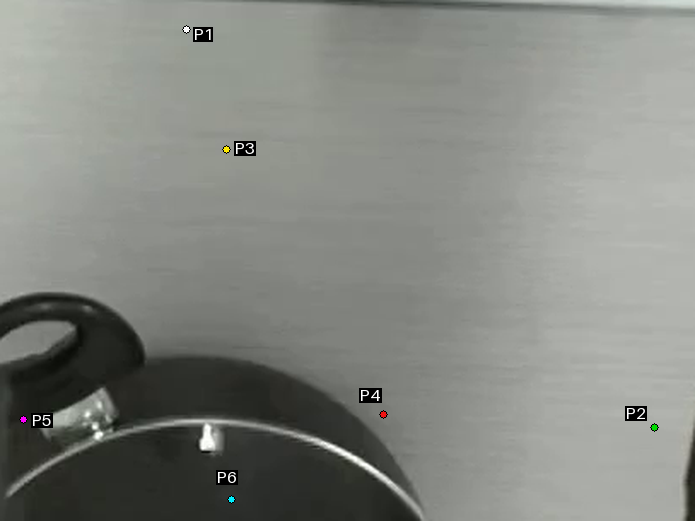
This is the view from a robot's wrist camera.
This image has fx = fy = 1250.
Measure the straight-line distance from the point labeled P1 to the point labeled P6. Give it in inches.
roughly 8.7 in
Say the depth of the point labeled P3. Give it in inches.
roughly 24.2 in
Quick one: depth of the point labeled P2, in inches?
roughly 27.1 in
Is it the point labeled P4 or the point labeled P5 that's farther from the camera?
the point labeled P4
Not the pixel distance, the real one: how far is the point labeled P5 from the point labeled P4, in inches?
roughly 8.4 in
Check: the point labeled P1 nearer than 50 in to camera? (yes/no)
yes
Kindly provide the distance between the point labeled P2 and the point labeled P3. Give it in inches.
roughly 10.6 in
